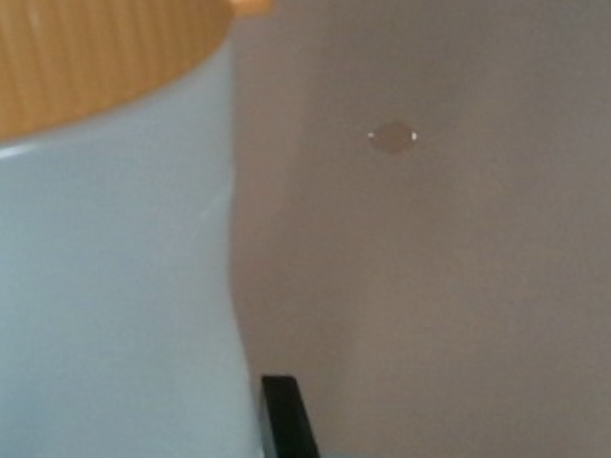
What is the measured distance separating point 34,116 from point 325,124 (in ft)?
0.974

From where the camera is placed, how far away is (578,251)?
1.043 feet

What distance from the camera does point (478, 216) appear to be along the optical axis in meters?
0.333

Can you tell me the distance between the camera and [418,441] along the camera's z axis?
1.097ft

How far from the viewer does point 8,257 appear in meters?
0.078

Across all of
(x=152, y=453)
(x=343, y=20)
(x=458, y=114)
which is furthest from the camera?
(x=343, y=20)

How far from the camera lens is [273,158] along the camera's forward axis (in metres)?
0.372

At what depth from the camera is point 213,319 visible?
0.344 feet

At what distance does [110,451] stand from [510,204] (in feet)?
0.841

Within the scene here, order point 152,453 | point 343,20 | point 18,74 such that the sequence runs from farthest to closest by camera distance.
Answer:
1. point 343,20
2. point 152,453
3. point 18,74

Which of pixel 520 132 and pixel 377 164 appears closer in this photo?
pixel 520 132

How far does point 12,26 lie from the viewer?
6.6cm

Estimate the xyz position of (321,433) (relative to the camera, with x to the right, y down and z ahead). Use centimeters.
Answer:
(0.6, 8.8, 35.1)

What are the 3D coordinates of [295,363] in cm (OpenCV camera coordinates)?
(-0.6, 5.9, 35.8)

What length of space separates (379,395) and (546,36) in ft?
0.543

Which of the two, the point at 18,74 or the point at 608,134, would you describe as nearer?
the point at 18,74

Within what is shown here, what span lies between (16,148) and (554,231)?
28.0 cm

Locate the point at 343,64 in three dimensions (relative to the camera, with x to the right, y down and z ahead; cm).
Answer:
(1.8, -7.8, 36.3)

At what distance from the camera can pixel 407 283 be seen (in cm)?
34.2

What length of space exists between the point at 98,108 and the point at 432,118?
28.3 centimetres

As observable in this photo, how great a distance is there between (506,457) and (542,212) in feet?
0.315

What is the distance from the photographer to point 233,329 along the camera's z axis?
11.5cm

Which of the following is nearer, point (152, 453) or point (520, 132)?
point (152, 453)
